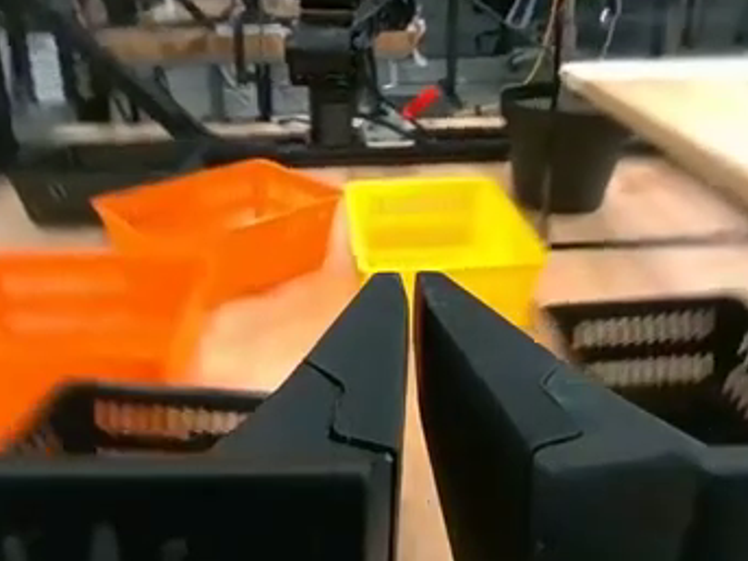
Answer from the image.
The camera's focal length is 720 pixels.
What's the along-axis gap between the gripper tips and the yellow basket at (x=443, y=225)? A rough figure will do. Around 0.41 meters.
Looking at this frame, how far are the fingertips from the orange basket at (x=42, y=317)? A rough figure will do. Around 0.39 meters.
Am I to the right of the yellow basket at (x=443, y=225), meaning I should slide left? No.
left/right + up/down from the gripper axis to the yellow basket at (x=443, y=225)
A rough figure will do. Right: 0.06 meters and down: 0.16 meters.
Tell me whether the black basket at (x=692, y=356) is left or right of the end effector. Right.
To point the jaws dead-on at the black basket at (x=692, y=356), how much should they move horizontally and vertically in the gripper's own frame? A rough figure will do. Right: 0.17 meters and down: 0.16 meters.
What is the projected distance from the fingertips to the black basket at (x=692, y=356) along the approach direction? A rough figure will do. Around 0.23 meters.
